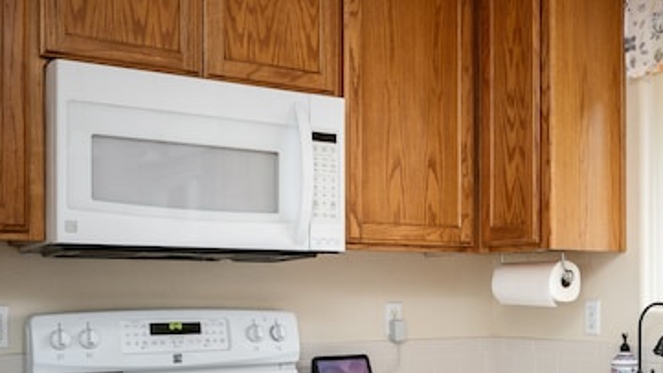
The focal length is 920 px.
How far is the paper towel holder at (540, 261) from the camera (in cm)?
288.9
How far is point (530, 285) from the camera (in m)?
2.90
